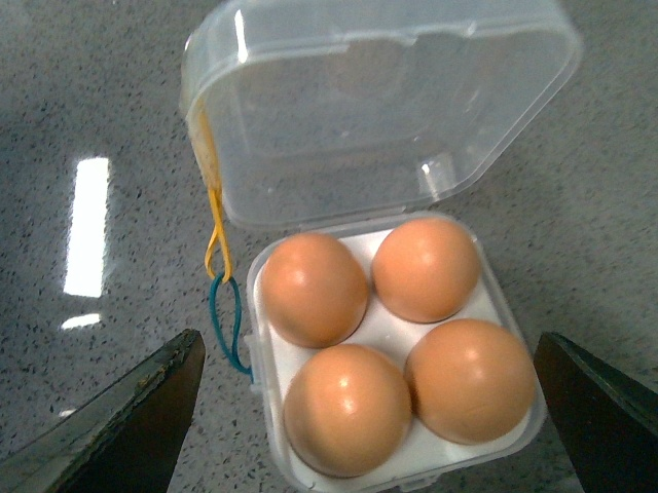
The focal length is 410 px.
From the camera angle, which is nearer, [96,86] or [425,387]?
[425,387]

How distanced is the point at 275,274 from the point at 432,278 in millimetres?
56

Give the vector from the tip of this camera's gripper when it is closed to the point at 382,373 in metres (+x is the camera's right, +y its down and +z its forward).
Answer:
(0.009, 0.015, 0.025)

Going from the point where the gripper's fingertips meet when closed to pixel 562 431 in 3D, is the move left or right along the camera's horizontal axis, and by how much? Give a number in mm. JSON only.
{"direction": "right", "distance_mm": 44}

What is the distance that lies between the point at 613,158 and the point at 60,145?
337mm

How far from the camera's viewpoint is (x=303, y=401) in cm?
12.7

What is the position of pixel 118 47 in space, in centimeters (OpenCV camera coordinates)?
(-14.8, -14.3, 28.4)

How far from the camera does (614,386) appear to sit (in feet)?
0.254

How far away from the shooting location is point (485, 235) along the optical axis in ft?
0.728

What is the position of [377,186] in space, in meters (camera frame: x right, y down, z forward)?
(0.022, -0.030, 0.187)

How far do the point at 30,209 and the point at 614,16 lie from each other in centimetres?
44.4

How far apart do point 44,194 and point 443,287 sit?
21.6 centimetres

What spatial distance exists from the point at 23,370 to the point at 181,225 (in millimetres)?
95

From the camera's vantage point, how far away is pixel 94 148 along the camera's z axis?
240 mm

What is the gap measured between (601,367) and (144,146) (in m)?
0.245

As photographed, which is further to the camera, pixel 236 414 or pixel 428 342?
pixel 236 414

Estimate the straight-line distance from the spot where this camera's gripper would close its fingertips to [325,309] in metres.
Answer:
0.043

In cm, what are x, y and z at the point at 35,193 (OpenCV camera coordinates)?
(-16.2, -3.2, 22.3)

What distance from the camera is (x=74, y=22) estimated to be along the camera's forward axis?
297 millimetres

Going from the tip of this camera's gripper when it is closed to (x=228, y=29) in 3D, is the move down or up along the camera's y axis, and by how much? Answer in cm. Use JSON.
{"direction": "up", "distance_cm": 7.1}

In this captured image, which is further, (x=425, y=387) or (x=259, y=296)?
(x=259, y=296)

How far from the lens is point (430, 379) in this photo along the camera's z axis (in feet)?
0.438

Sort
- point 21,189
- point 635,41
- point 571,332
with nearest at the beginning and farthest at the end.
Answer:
point 571,332 → point 21,189 → point 635,41

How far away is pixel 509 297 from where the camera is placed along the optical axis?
20.4cm

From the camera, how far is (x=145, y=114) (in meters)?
0.254

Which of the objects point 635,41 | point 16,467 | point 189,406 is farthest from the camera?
point 635,41

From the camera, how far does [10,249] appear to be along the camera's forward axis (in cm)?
20.6
